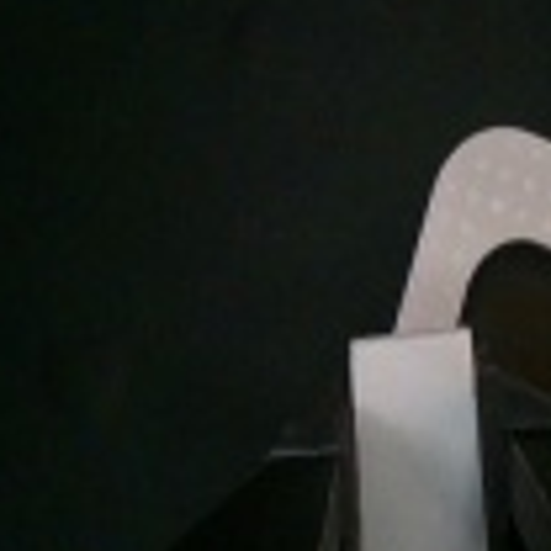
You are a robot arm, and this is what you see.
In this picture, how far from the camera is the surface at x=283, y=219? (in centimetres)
roughly 24 cm
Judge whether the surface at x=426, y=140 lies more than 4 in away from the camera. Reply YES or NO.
YES
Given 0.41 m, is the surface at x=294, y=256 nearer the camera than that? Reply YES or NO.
YES
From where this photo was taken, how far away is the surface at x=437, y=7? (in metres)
roughly 0.24 m
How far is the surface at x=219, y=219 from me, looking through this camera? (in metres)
roughly 0.24 m
